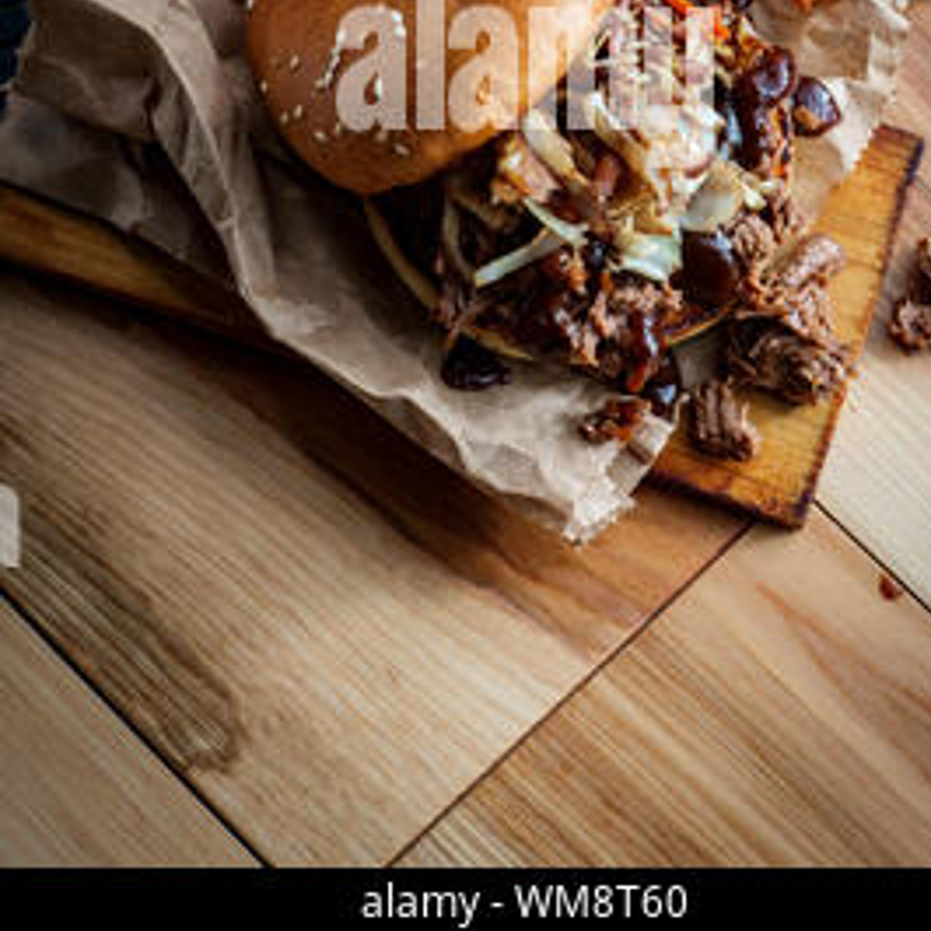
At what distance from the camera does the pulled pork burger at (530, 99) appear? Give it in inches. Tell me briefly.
24.8 inches from the camera.
